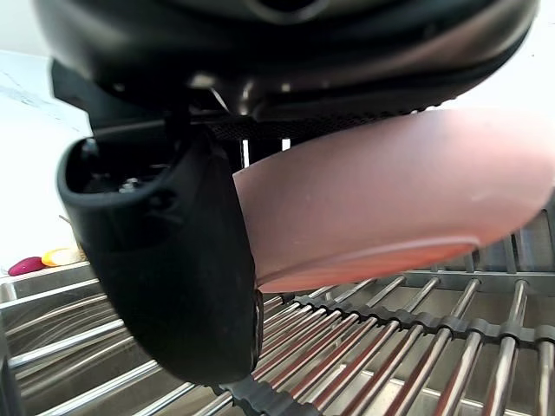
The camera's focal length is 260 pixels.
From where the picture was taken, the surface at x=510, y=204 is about 7.6 cm away.
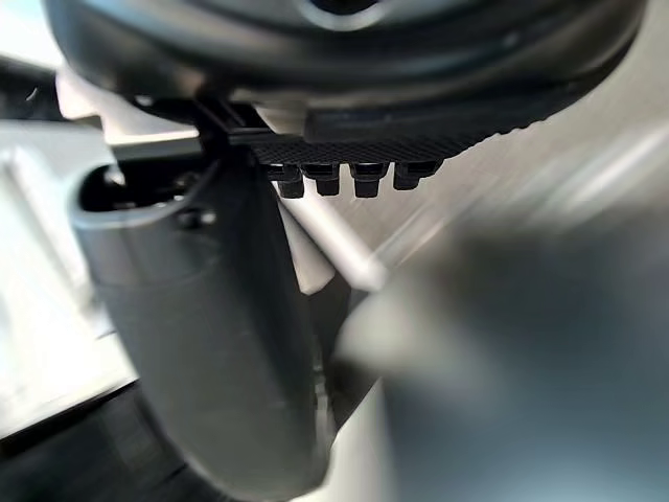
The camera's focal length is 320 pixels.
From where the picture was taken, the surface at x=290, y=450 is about 7.7 cm away.
